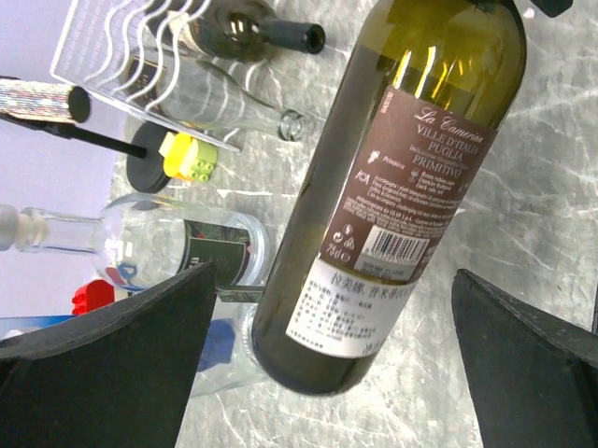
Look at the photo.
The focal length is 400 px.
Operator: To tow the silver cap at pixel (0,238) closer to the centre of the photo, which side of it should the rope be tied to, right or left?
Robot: right
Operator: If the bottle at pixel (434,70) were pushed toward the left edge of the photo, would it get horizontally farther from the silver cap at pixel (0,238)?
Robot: no
